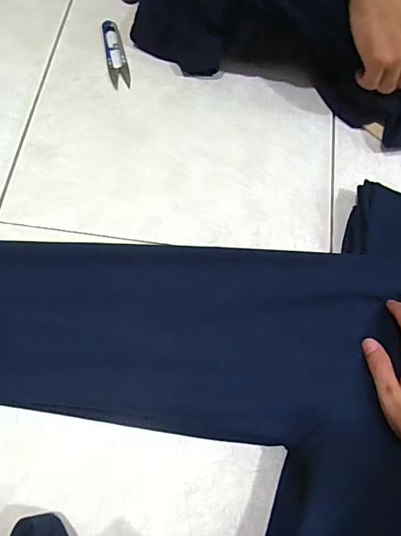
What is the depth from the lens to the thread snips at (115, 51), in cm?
57.3
